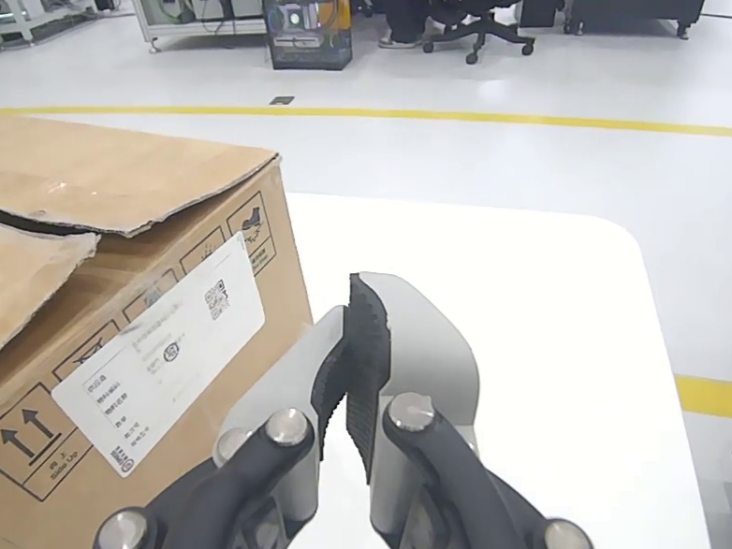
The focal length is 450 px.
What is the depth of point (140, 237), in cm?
22.2
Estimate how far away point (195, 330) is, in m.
0.245
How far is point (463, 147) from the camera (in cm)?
186.3
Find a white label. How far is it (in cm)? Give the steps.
Pixel: (160, 358)
Edge pixels: (86, 436), (257, 287)
Size in pixels = √((257 - 86)² + (436 - 287)²) = 227 px
Real size ≈ 12.0 cm
Depth = focal length × real size / size in pixels = 450 × 12.0 / 227 = 23.8 cm
